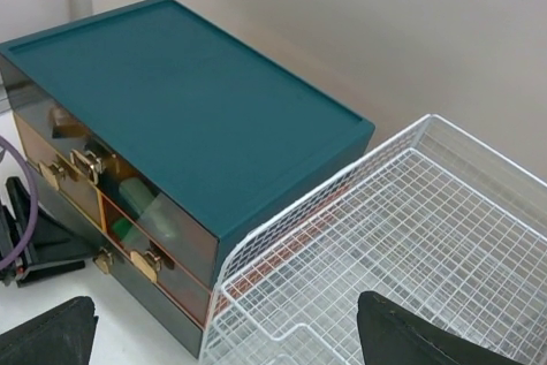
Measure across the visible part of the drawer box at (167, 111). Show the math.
Physical span ≈ 26.4 cm
Endpoints: (78, 209), (234, 39)
Apparent span = √((234 − 78)² + (209 − 39)²) = 231 px
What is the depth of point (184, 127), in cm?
42.2
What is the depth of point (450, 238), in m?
0.552
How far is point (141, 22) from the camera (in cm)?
52.2
